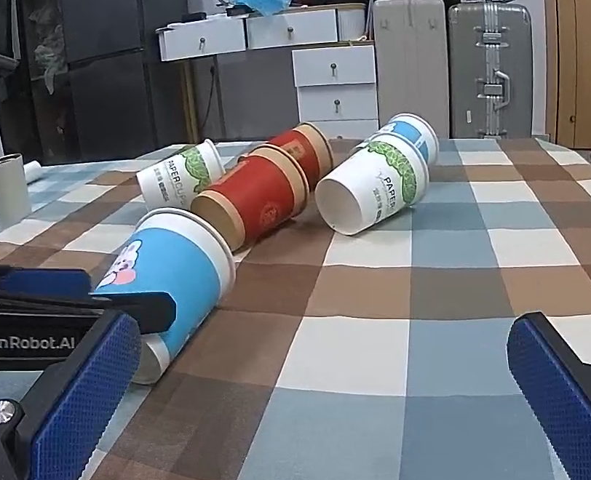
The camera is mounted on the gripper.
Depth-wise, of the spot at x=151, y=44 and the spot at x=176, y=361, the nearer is the spot at x=176, y=361.
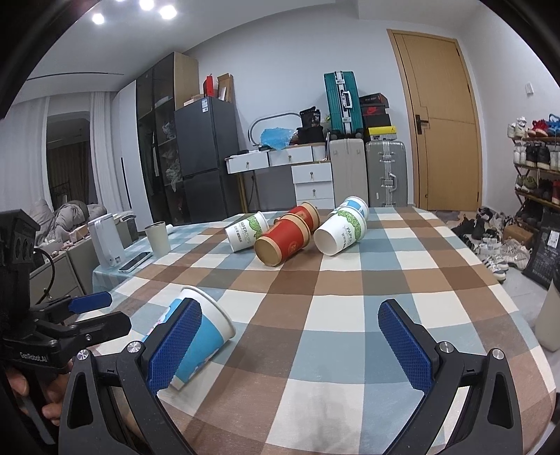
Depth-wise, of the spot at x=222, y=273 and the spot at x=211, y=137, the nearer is the spot at x=222, y=273.
